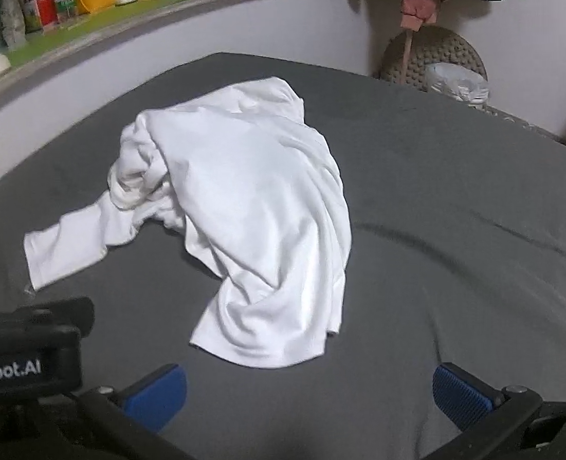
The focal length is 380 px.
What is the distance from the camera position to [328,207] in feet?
1.323

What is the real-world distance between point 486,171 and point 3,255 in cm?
65.4

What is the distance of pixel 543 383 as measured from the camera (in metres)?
0.261

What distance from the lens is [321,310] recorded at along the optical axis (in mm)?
323

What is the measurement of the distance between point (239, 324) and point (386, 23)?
63.19 inches

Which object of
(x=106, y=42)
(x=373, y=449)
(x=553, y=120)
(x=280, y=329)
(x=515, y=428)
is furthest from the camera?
(x=553, y=120)

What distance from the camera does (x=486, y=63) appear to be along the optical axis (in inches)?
55.82

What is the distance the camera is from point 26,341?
0.366ft

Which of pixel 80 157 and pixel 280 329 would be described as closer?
pixel 280 329

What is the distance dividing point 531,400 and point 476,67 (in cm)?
174.1

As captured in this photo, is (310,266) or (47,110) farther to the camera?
(47,110)

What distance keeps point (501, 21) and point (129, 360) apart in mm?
1751

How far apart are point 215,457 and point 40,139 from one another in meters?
0.624

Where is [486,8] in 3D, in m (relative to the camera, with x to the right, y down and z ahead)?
(0.828, -0.987, 1.262)

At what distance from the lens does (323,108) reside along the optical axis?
0.589 meters

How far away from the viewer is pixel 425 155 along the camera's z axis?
0.491 metres

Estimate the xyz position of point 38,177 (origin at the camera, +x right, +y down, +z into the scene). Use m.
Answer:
(-0.388, -0.096, 0.512)

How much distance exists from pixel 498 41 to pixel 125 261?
167.9 cm

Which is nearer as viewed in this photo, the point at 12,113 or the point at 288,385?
the point at 288,385

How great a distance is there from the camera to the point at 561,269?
0.344m

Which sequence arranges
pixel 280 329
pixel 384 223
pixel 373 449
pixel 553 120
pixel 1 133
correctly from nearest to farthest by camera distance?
pixel 373 449 < pixel 280 329 < pixel 384 223 < pixel 1 133 < pixel 553 120

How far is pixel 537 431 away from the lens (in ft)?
0.225

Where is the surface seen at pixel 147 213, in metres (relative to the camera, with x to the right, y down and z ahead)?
(-0.154, -0.021, 0.415)
